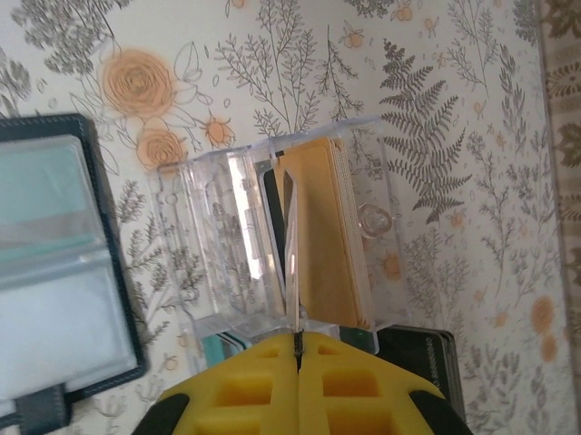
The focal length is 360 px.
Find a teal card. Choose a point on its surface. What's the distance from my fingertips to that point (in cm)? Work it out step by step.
Where the fingertips would meet: pixel (297, 352), depth: about 9.3 cm
Teal card: pixel (45, 190), depth: about 18.4 cm
Ahead = object depth - fingertip depth = 18.4 - 9.3 = 9.1 cm
Right of the fingertips: about -13.1 cm
Down from the fingertips: about -5.0 cm
Total distance = sqrt(ahead^2 + right^2 + down^2) = sqrt(9.1^2 + (-13.1)^2 + (-5.0)^2) = 16.7 cm
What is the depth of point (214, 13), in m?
0.229
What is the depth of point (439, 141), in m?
0.311
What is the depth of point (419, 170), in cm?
30.2
